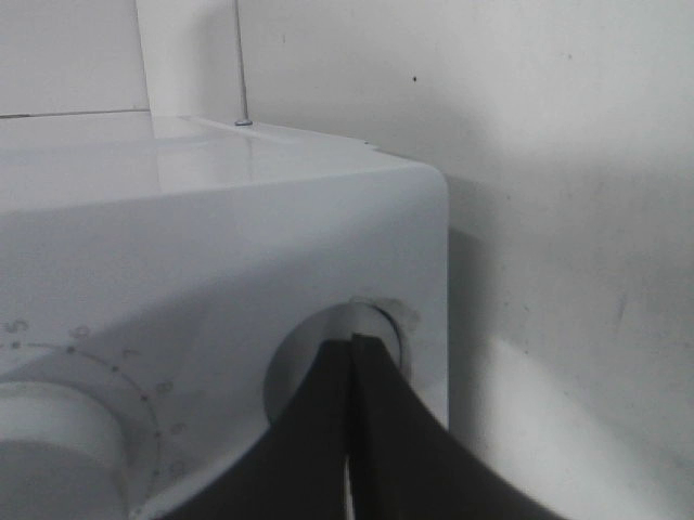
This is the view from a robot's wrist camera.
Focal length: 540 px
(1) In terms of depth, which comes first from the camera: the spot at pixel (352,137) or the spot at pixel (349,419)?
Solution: spot at pixel (349,419)
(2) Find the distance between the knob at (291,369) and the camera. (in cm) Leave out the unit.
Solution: 11.6
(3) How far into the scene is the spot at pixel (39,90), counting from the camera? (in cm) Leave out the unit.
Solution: 79.3
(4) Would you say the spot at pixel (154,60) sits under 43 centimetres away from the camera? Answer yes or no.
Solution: No.
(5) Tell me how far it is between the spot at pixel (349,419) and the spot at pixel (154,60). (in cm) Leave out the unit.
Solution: 76.3
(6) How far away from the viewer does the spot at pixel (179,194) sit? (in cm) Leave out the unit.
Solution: 10.1
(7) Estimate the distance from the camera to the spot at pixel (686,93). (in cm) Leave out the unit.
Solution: 8.9
